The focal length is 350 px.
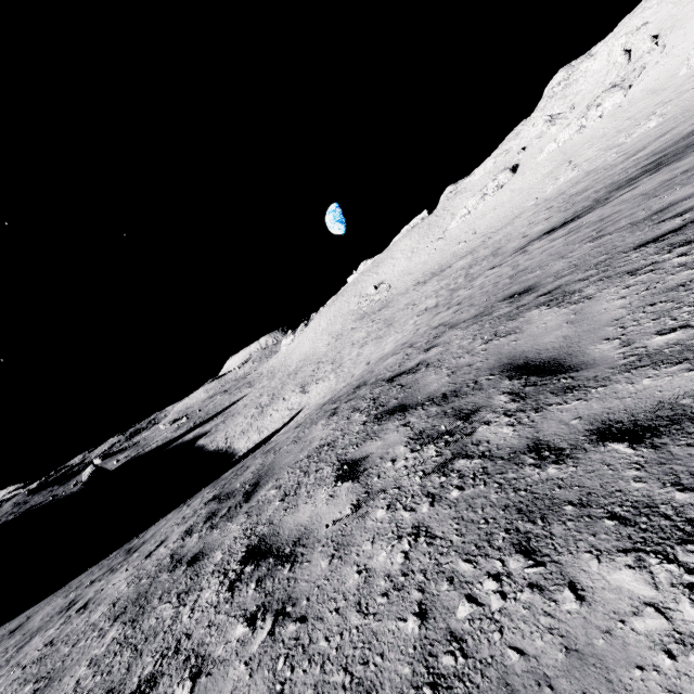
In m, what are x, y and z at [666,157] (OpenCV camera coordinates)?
(14.31, -8.48, 15.55)

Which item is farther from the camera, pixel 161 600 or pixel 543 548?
pixel 161 600

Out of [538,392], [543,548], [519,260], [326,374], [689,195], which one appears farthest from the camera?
[326,374]

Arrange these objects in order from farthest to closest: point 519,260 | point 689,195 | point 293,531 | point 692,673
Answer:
point 519,260 → point 689,195 → point 293,531 → point 692,673

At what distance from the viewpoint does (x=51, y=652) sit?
3.66 meters

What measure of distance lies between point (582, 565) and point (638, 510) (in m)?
0.32

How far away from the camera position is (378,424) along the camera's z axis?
417cm

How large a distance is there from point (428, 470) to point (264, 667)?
4.71ft

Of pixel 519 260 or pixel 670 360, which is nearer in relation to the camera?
pixel 670 360

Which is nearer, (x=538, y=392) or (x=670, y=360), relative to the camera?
(x=670, y=360)

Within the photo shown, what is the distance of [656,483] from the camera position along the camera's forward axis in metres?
1.37

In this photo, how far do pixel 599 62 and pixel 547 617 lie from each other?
74.1 m

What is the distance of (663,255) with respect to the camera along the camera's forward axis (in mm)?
3693

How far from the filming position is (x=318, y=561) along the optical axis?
2219 millimetres

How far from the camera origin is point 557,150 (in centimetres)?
4631

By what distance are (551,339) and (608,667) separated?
2963 mm

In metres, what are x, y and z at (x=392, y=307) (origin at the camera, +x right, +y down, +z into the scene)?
(6.23, -5.48, 48.06)

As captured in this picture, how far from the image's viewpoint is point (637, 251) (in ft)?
14.6

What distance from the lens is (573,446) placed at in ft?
6.07

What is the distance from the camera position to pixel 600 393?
2.15 meters

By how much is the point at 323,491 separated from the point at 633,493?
2.45 metres

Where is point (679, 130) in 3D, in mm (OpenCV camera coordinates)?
(21745, -14154, 22703)

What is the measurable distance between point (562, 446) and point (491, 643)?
110 cm
